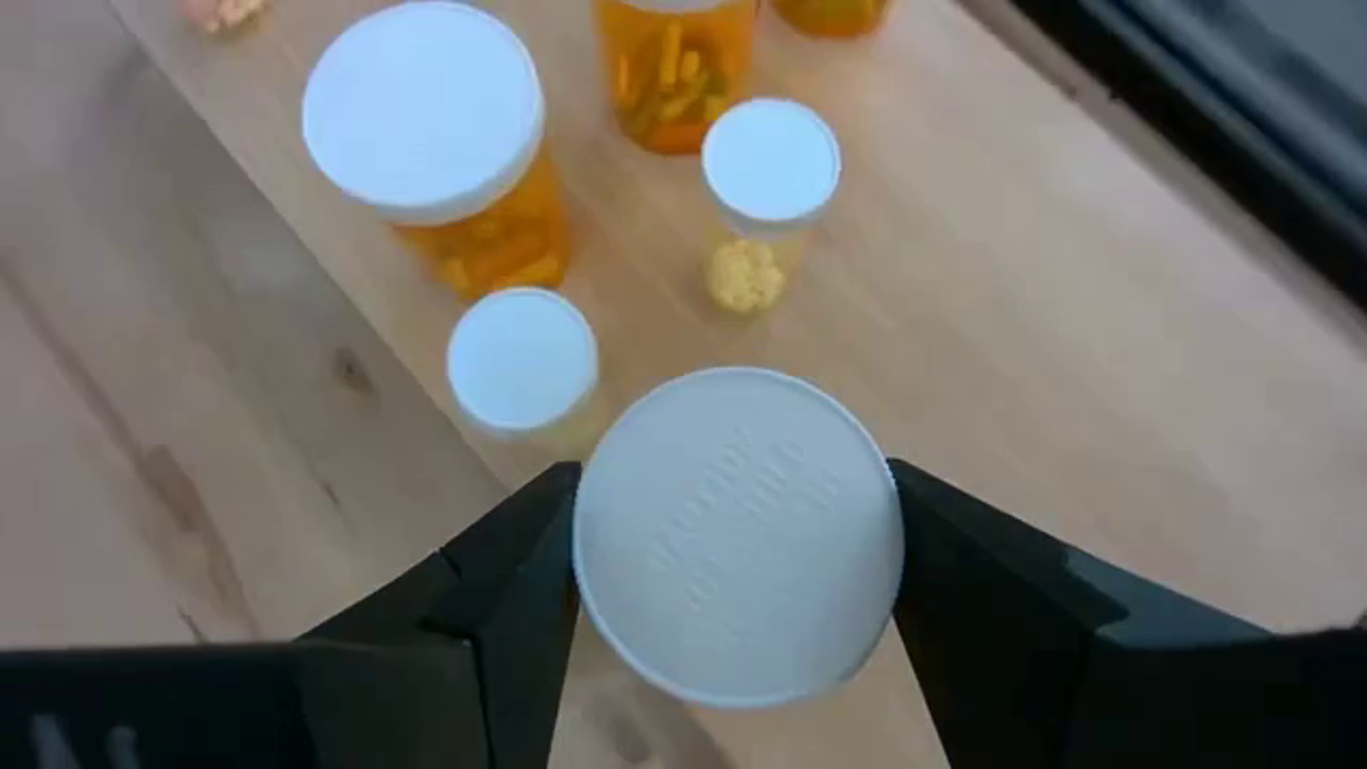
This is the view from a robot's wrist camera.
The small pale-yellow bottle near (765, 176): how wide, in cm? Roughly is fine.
That'd be about 2 cm.
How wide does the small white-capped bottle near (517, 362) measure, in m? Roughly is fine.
I'd say 0.03 m.
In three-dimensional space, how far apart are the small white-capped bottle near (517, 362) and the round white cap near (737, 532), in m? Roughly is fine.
That's roughly 0.05 m.
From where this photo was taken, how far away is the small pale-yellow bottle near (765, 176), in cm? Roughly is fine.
Roughly 13 cm.
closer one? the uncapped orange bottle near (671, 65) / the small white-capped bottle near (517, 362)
The small white-capped bottle sits closer.
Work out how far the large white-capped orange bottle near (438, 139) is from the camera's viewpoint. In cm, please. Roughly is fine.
It's roughly 13 cm from the lens.
